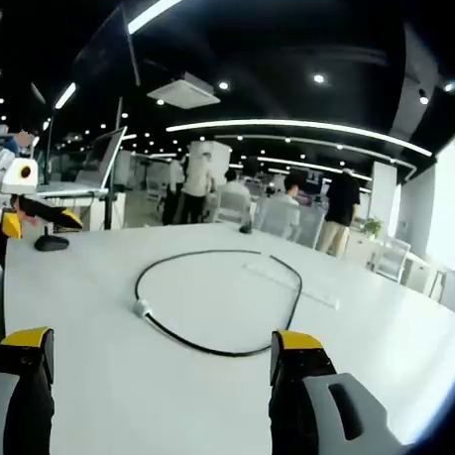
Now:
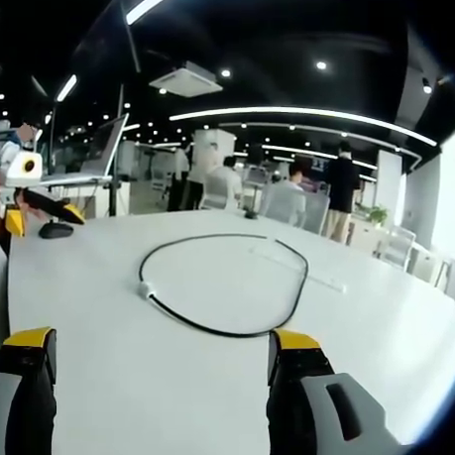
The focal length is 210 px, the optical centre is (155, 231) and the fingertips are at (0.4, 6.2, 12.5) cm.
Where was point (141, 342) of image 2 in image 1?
[137, 361]
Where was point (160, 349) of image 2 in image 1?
[155, 368]
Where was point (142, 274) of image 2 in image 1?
[137, 291]
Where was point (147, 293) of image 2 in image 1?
[143, 311]
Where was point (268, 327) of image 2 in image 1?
[262, 345]
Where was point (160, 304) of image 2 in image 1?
[156, 323]
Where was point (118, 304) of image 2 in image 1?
[113, 321]
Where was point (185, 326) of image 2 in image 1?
[181, 345]
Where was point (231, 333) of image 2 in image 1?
[226, 352]
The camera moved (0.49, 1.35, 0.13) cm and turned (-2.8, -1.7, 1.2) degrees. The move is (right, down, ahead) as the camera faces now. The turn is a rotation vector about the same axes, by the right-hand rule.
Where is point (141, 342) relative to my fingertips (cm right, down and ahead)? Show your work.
Match in image 1: (137, 361)
Lens distortion: too large to triangulate
Depth ~ 22.1 cm
Right of the camera ~ -1.7 cm
Down from the camera ~ 13.0 cm
Offset = (right, down, depth) - fingertips = (-1.7, 13.0, 22.1) - (0.4, 6.2, 12.5) = (-2.1, 6.8, 9.6) cm
Would the fingertips close on that exact spot? no
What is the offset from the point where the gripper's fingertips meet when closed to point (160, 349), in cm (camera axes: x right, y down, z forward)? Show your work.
Match in image 1: (155, 368)
Lens distortion: too large to triangulate
Depth ~ 21.3 cm
Right of the camera ~ 0.5 cm
Down from the camera ~ 13.5 cm
Offset = (right, down, depth) - fingertips = (0.5, 13.5, 21.3) - (0.4, 6.2, 12.5) = (0.1, 7.3, 8.8) cm
Would the fingertips close on that exact spot? no
